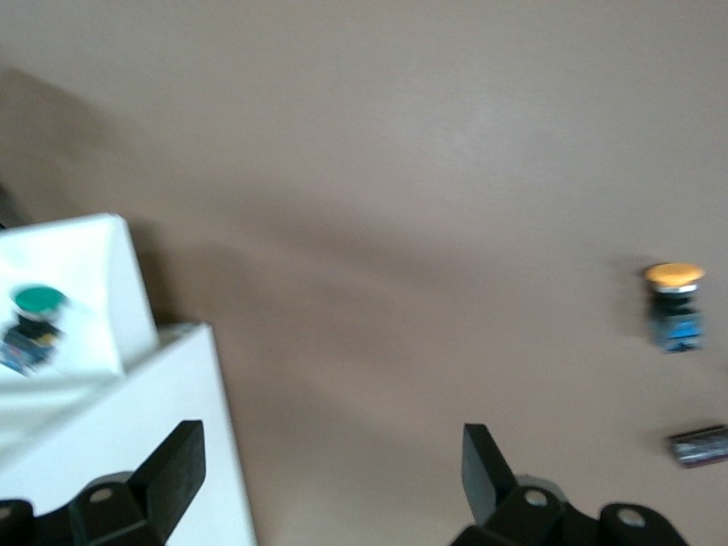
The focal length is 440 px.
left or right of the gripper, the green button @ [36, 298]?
left
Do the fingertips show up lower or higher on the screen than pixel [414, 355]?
lower
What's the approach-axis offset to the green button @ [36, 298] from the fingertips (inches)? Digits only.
9.4
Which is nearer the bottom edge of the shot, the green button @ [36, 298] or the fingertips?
the fingertips
